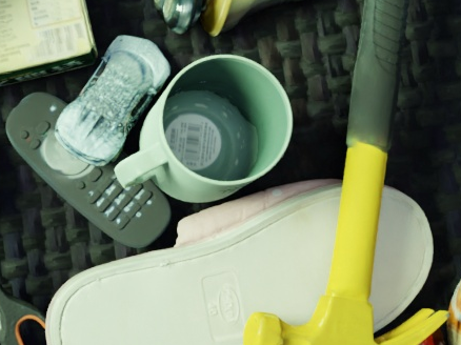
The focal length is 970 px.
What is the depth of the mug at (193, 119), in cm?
63.6
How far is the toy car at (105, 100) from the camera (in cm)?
67.4
